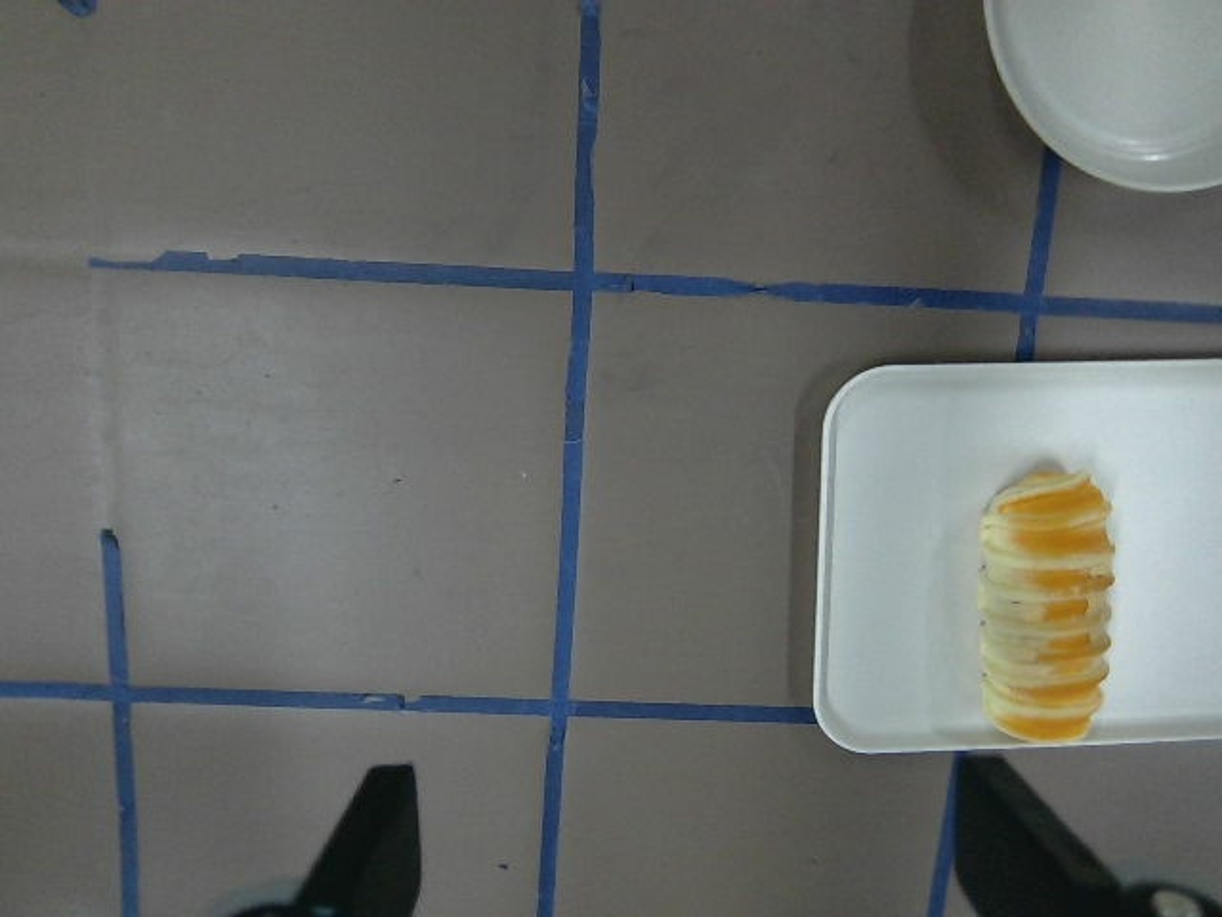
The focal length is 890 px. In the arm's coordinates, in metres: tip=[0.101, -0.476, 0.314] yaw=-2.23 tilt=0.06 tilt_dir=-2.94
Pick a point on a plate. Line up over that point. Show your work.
Plate: pixel (1114, 81)
Where the gripper would land: (612, 478)
Offset right in the image ~ 0.255 m
Offset up in the image ~ 0.195 m
Image right, in the arm's axes = (cos(yaw), sin(yaw)) = (cos(-2.23), sin(-2.23)) = (-0.612, -0.790)
Image up, in the arm's axes = (-sin(yaw), cos(yaw)) = (0.790, -0.612)
Move = offset right * image right + offset up * image up = 0.255 * (-0.612, -0.790) + 0.195 * (0.790, -0.612) = (-0.002, -0.321) m
Goal = tip + move = (0.101, -0.476) + (-0.002, -0.321) = (0.099, -0.797) m
Distance to move = sqrt((-0.002)**2 + (-0.321)**2) = 0.321 m
Already lined up (within 0.02 m)? 0.321 >= 0.02, so no
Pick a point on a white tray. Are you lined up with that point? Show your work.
White tray: pixel (923, 440)
Where the gripper would land: (612, 478)
Offset right in the image ~ 0.168 m
Offset up in the image ~ 0.015 m
Image right, in the arm's axes = (cos(yaw), sin(yaw)) = (cos(-2.23), sin(-2.23)) = (-0.612, -0.790)
Image up, in the arm's axes = (-sin(yaw), cos(yaw)) = (0.790, -0.612)
Move = offset right * image right + offset up * image up = 0.168 * (-0.612, -0.790) + 0.015 * (0.790, -0.612) = (-0.091, -0.142) m
Goal = tip + move = (0.101, -0.476) + (-0.091, -0.142) = (0.010, -0.618) m
Distance to move = sqrt((-0.091)**2 + (-0.142)**2) = 0.169 m
Lined up (within 0.02 m)? 0.169 >= 0.02, so no
